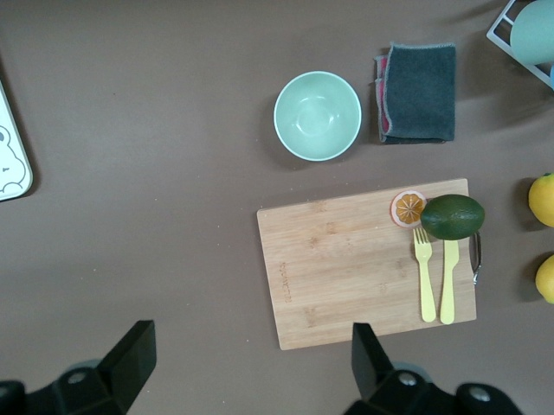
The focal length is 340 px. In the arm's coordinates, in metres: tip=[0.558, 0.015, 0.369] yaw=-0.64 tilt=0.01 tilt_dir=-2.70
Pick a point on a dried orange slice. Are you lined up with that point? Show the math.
Dried orange slice: at (409, 203)
Going straight down, the gripper lands at: (271, 218)
Offset right in the picture ~ 0.210 m
Offset up in the picture ~ 0.022 m
Picture right, in the arm's axes = (cos(yaw), sin(yaw)) = (cos(-0.64), sin(-0.64)) = (0.802, -0.597)
Picture up, in the arm's axes = (-sin(yaw), cos(yaw)) = (0.597, 0.802)
Move = offset right * picture right + offset up * picture up = 0.210 * (0.802, -0.597) + 0.022 * (0.597, 0.802) = (0.182, -0.108) m
Target = tip + move = (0.558, 0.015) + (0.182, -0.108) = (0.740, -0.093) m
Length of the move = sqrt(0.182**2 + (-0.108)**2) = 0.212 m
Lined up (within 0.02 m)? 0.212 >= 0.02, so no
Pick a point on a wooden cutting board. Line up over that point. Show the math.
Wooden cutting board: at (341, 264)
Going straight down, the gripper lands at: (271, 218)
Offset right in the picture ~ 0.110 m
Offset up in the picture ~ -0.074 m
Picture right, in the arm's axes = (cos(yaw), sin(yaw)) = (cos(-0.64), sin(-0.64)) = (0.802, -0.597)
Picture up, in the arm's axes = (-sin(yaw), cos(yaw)) = (0.597, 0.802)
Move = offset right * picture right + offset up * picture up = 0.110 * (0.802, -0.597) + (-0.074) * (0.597, 0.802) = (0.044, -0.125) m
Target = tip + move = (0.558, 0.015) + (0.044, -0.125) = (0.602, -0.110) m
Length of the move = sqrt(0.044**2 + (-0.125)**2) = 0.133 m
Already lined up (within 0.02 m)? 0.133 >= 0.02, so no
